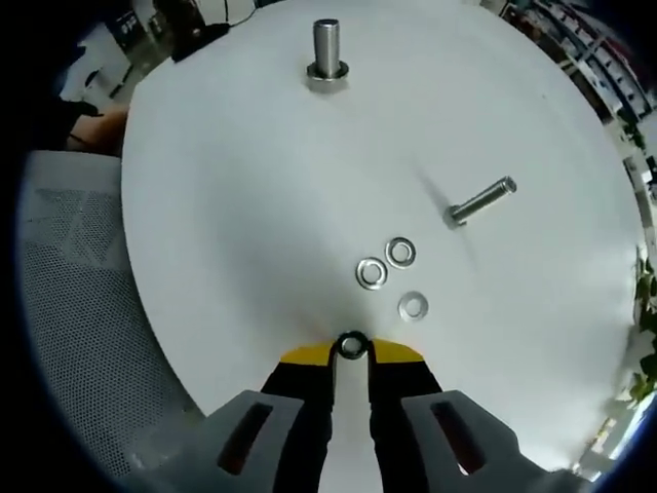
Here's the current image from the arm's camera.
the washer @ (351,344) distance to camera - 0.12 m
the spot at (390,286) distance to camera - 0.13 m
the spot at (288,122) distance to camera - 0.14 m
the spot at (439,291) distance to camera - 0.13 m
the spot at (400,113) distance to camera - 0.15 m
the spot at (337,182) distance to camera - 0.14 m
